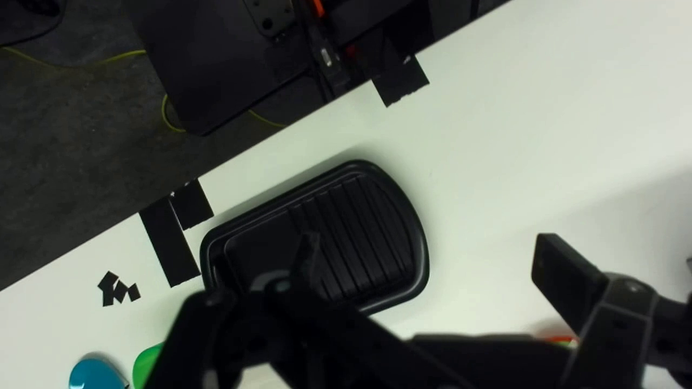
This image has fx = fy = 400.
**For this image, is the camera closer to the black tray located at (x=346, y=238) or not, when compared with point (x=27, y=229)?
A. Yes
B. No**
A. Yes

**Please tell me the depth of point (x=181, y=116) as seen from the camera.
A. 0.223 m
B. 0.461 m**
B. 0.461 m

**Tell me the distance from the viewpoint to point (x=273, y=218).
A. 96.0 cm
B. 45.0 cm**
B. 45.0 cm

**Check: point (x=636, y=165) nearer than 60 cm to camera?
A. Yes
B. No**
A. Yes

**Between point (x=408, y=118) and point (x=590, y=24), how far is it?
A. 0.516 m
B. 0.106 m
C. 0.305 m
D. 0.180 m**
D. 0.180 m

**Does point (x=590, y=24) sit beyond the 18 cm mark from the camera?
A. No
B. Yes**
B. Yes

